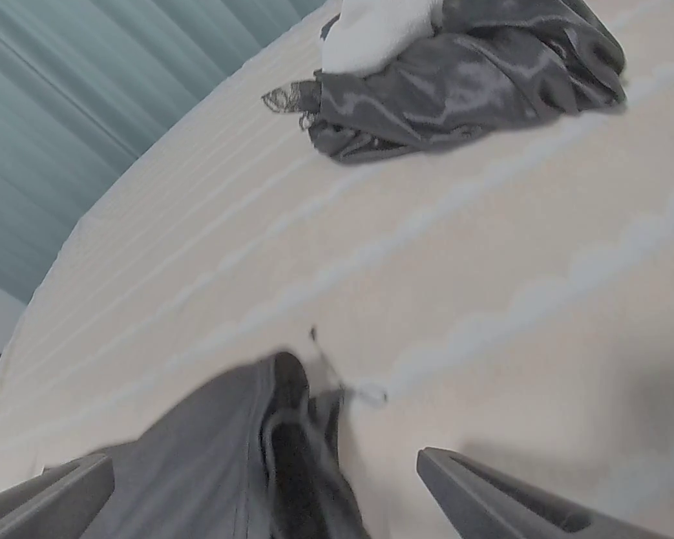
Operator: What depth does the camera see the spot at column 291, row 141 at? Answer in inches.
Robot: about 13.9 in
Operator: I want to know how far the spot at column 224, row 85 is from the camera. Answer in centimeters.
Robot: about 93.6 cm
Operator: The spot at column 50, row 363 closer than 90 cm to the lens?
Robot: yes
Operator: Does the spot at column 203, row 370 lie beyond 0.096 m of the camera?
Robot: yes
